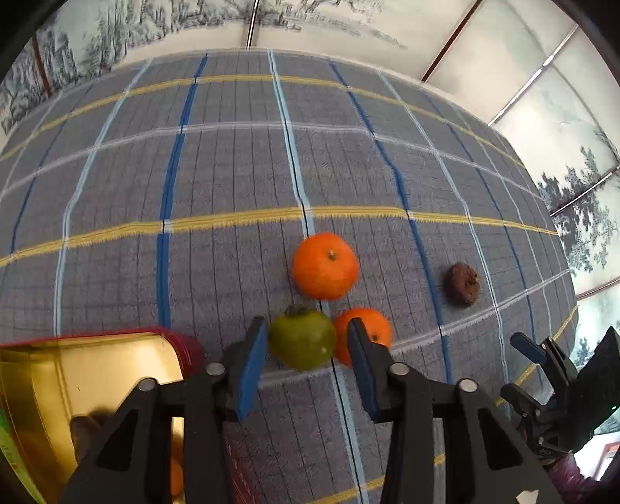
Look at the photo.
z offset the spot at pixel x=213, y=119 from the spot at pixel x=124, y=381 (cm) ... 8.8
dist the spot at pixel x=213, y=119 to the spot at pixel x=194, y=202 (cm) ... 10.5
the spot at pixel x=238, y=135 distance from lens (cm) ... 19.3
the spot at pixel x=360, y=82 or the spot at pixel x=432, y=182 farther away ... spot at pixel x=360, y=82
